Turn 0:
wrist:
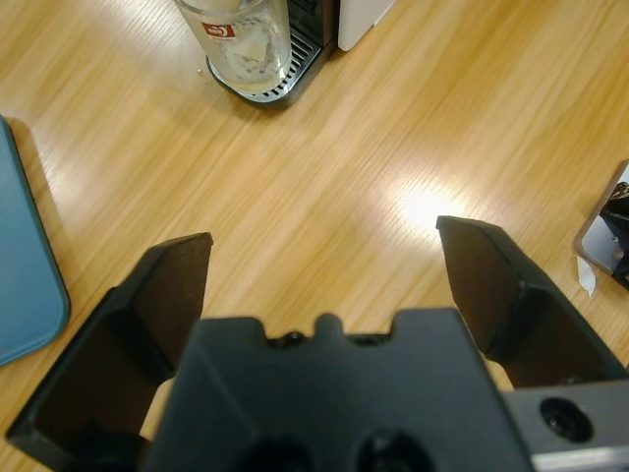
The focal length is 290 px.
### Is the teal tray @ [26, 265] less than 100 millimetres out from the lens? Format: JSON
{"answer": false}

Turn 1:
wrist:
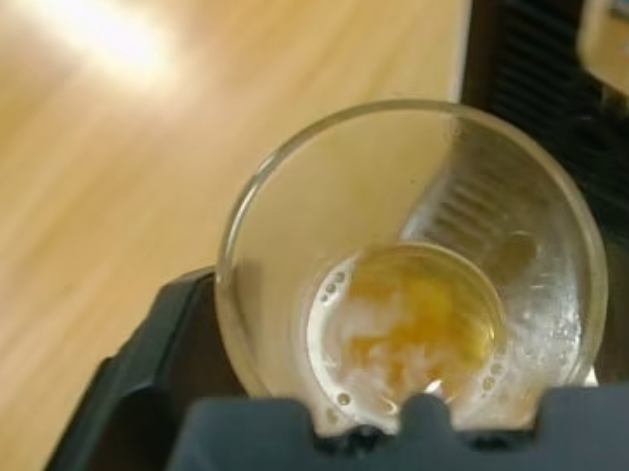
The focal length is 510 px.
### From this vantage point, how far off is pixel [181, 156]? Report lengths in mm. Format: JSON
{"answer_mm": 246}

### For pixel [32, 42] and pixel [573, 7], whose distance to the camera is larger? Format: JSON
{"answer": "pixel [32, 42]"}

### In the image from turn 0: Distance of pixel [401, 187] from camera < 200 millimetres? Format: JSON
{"answer": false}

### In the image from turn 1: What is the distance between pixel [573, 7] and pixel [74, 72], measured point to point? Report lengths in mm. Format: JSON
{"answer_mm": 232}

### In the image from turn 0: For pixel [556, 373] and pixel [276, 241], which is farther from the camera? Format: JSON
{"answer": "pixel [276, 241]"}

